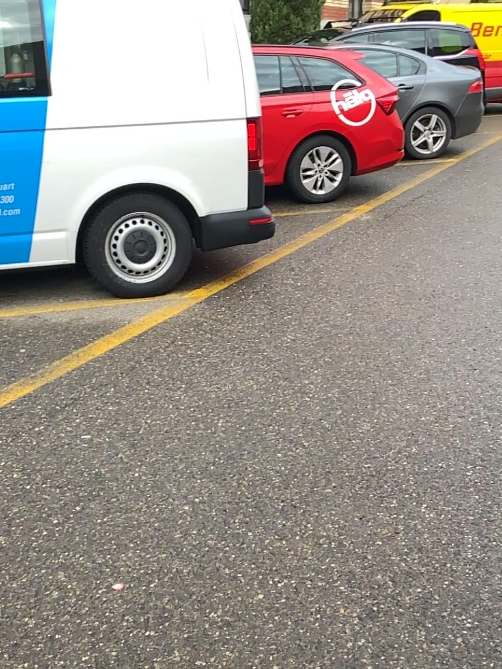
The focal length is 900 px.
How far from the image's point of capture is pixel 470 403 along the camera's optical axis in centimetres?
393

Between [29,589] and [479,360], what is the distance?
2561mm

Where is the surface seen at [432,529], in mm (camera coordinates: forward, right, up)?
(2936, 586, -632)

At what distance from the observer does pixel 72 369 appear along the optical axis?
14.3 feet

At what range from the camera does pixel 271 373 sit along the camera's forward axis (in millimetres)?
4283

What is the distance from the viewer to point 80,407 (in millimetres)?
3902

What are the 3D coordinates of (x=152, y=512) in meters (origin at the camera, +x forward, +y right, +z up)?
(3.04, -0.33, -0.60)

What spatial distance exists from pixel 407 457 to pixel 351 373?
0.90 metres

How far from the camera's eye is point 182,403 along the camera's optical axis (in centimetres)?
394

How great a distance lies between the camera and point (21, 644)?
7.78 ft

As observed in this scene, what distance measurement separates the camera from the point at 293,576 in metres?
2.68

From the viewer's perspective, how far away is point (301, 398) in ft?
13.1

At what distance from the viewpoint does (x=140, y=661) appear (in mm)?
2302

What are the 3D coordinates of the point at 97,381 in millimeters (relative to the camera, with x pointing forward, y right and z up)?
(4196, -716, -222)
